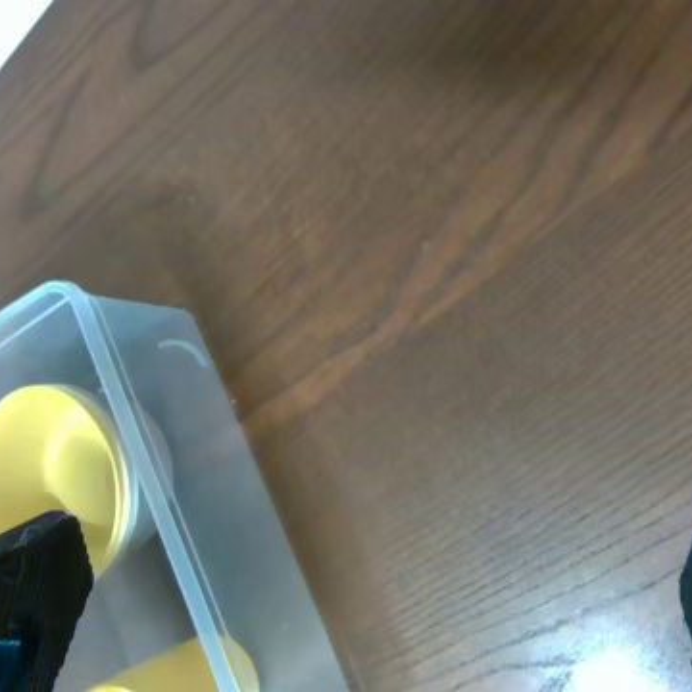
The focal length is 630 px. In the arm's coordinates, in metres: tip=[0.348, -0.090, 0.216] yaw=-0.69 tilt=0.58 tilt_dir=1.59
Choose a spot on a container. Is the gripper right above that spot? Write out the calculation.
Container: pixel (210, 585)
Going straight down, the gripper lands at: (564, 416)
Error right in the picture ≈ -0.150 m
Error up in the picture ≈ -0.079 m
Picture right, in the arm's axes = (cos(yaw), sin(yaw)) = (cos(-0.69), sin(-0.69)) = (0.771, -0.637)
Picture up, in the arm's axes = (-sin(yaw), cos(yaw)) = (0.637, 0.771)
Move = error right * picture right + error up * picture up = -0.150 * (0.771, -0.637) + (-0.079) * (0.637, 0.771) = (-0.166, 0.035) m
Target = tip + move = (0.348, -0.090) + (-0.166, 0.035) = (0.182, -0.055) m
Distance to move = sqrt((-0.166)^2 + 0.035^2) = 0.170 m
Lined up (within 0.02 m)? 0.170 >= 0.02, so no
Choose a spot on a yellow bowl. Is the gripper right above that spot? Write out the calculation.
Yellow bowl: pixel (47, 452)
Going straight down, the gripper lands at: (564, 416)
Error right in the picture ≈ -0.285 m
Error up in the picture ≈ -0.030 m
Picture right, in the arm's axes = (cos(yaw), sin(yaw)) = (cos(-0.69), sin(-0.69)) = (0.771, -0.637)
Picture up, in the arm's axes = (-sin(yaw), cos(yaw)) = (0.637, 0.771)
Move = error right * picture right + error up * picture up = -0.285 * (0.771, -0.637) + (-0.030) * (0.637, 0.771) = (-0.239, 0.158) m
Target = tip + move = (0.348, -0.090) + (-0.239, 0.158) = (0.109, 0.068) m
Distance to move = sqrt((-0.239)^2 + 0.158^2) = 0.287 m
Lined up (within 0.02 m)? 0.287 >= 0.02, so no
